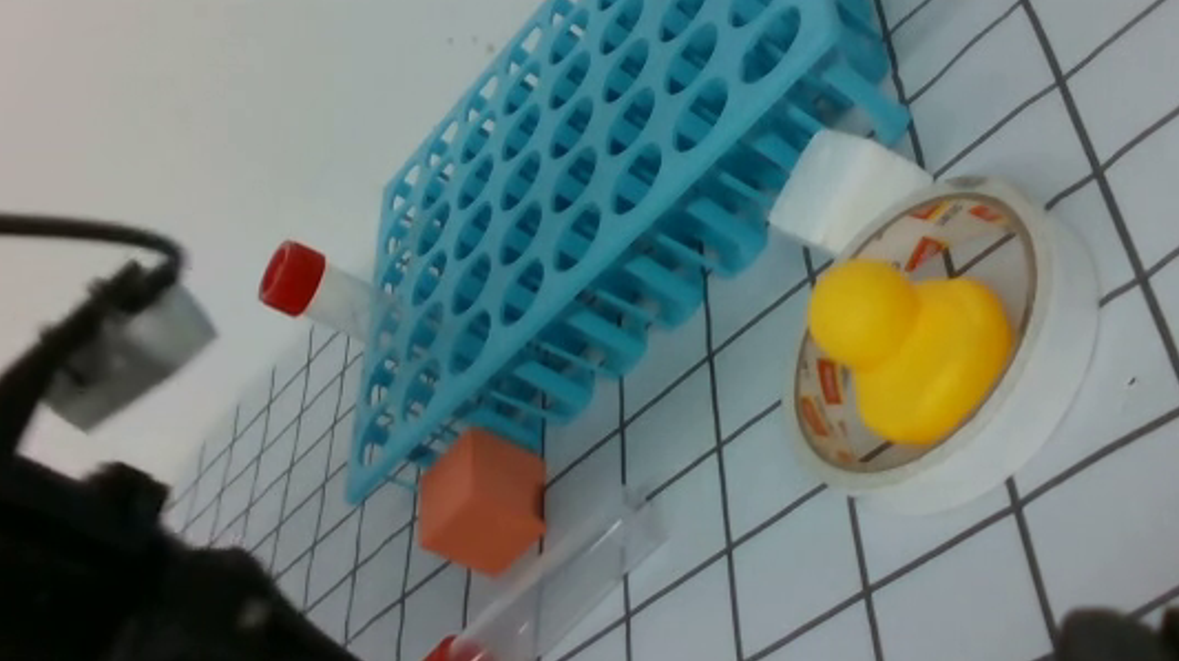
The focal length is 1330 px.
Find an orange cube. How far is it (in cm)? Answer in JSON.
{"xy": [481, 498], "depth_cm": 46.4}
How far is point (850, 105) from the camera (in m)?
0.43
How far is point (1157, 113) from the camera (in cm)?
33.6
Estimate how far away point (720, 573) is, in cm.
39.0
